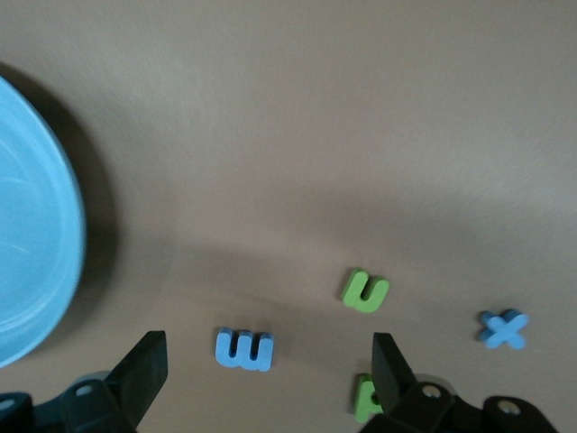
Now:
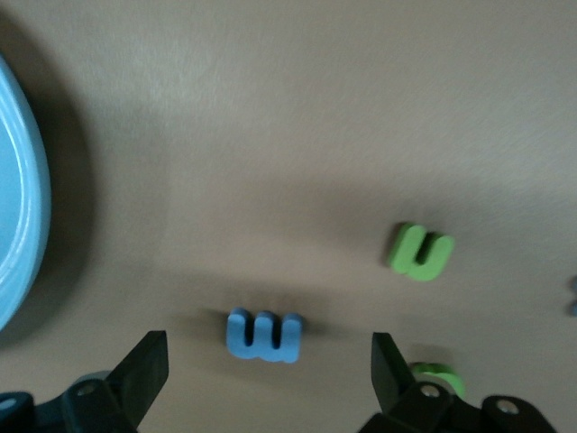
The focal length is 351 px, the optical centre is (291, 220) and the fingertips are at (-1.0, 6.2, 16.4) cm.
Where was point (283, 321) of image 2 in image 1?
[260, 338]
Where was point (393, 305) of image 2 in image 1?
[344, 329]
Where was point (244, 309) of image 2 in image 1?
[230, 328]
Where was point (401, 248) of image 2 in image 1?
[350, 287]
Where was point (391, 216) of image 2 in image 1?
[345, 262]
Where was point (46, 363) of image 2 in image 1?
[69, 367]
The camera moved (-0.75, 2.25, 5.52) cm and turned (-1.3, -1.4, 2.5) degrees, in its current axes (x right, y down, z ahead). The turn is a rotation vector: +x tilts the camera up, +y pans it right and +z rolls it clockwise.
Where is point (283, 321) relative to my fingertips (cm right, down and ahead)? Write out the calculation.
Match in image 1: (260, 338)
Lens distortion: small
Without the rotation = (260, 338) rotated by (1.3, 1.4, -2.5) degrees = (274, 330)
Shift in x = 274 − 283 = -9 px, too small to triangulate
Estimated depth ≈ 17.5 cm
Right of the camera = (x − centre x) × depth ÷ focal length = (283 − 291) × 17.5 ÷ 351 = -0.4 cm
Down from the camera = (y − centre y) × depth ÷ focal length = (321 − 220) × 17.5 ÷ 351 = 5.0 cm
From the fingertips = (right, down, depth) − fingertips = (-0.4, 5.0, 17.5) − (-1.0, 6.2, 16.4) = (0.6, -1.2, 1.1) cm
Between the fingers? maybe
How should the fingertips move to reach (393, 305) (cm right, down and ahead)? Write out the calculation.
Match in image 1: (344, 329)
Lens distortion: small
Without the rotation = (344, 329) rotated by (1.3, 1.4, -2.5) degrees = (357, 318)
Shift in x = 357 − 393 = -36 px
Pixels from centre = 357 − 291 = 66 px
Depth = (focal length × move right − pixels from centre × move ahead) ÷ shift = (351 × (-0.75) − 66 × 5.52) ÷ (-36) = (-263.25 − 364.32) ÷ (-36) = -627.57 ÷ (-36) = 17.4 cm
Right of the camera = (x − centre x) × depth ÷ focal length = (393 − 291) × 17.4 ÷ 351 = 5.1 cm
Down from the camera = (y − centre y) × depth ÷ focal length = (305 − 220) × 17.4 ÷ 351 = 4.2 cm
From the fingertips = (right, down, depth) − fingertips = (5.1, 4.2, 17.4) − (-1.0, 6.2, 16.4) = (6.1, -2.0, 1.0) cm
Between the fingers? no
